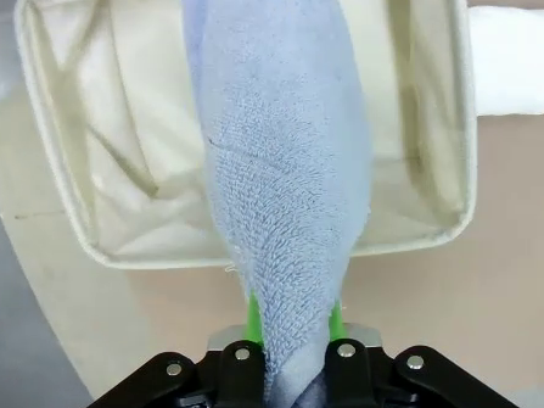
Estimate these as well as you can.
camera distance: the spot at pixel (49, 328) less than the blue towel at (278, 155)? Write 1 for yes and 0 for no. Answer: 0
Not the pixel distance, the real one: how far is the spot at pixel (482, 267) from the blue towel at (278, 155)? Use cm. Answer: approx 37.4cm
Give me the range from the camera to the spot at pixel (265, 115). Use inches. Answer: Looks like 6.1in.
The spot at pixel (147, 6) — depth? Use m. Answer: The spot at pixel (147, 6) sits about 0.338m away.
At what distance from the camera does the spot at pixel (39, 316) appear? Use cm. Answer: Approximately 176.6cm.
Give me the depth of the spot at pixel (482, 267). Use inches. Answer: I'd estimate 17.1in.
